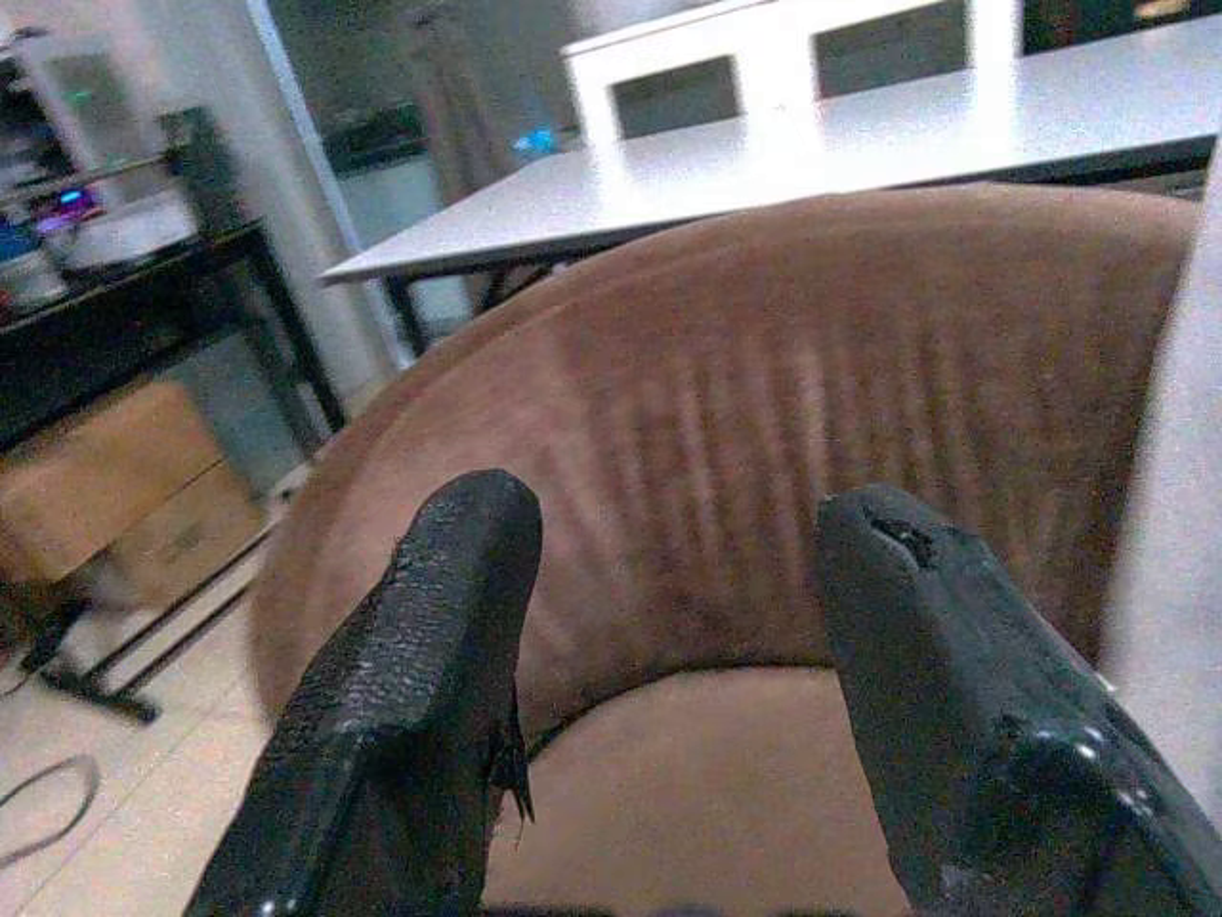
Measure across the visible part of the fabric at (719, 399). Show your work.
True span ≈ 37.4 cm
Edge pixels: (693, 225), (759, 663)
Span in the image = √((759 − 693)² + (663 − 225)²) = 443 px
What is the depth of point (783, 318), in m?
0.603
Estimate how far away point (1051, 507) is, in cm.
52.2
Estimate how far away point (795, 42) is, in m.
1.201
